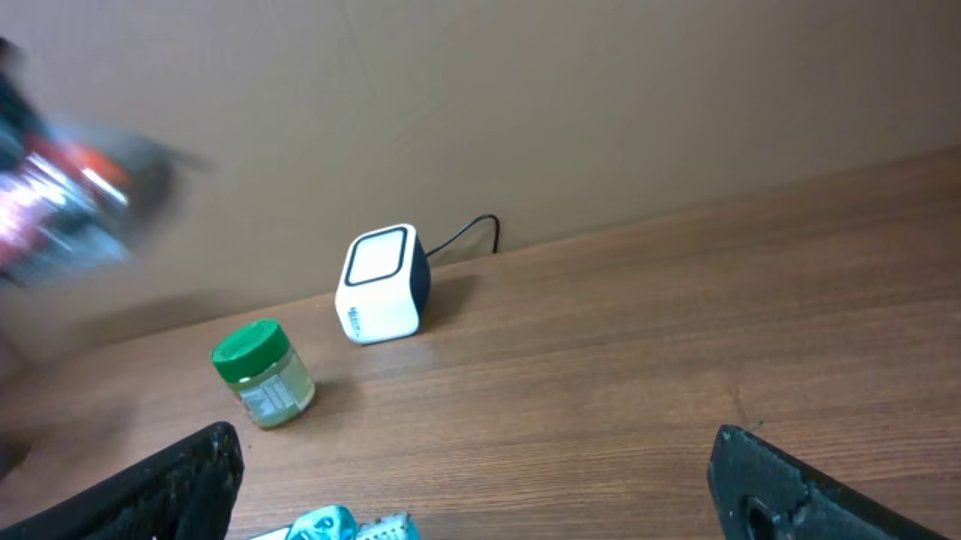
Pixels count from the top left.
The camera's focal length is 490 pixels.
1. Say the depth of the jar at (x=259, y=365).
42.8 cm
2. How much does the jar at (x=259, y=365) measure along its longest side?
9.8 cm
